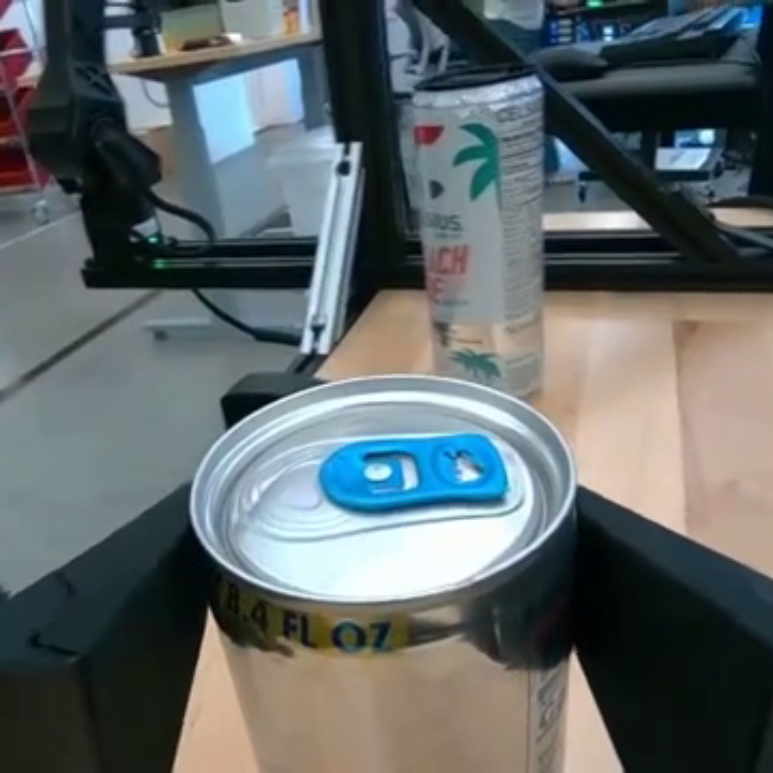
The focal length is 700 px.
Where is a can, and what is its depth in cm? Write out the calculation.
Pixel: (383, 492)
Endpoints: (217, 574), (572, 574)
Size in the image = 572 - 217 = 355 px
Real size ≈ 4.4 cm
Depth = focal length · real size / size in the image = 700 · 4.4 / 355 = 8.7 cm
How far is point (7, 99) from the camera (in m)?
4.491
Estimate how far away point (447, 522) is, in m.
0.086
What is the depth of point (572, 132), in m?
0.425
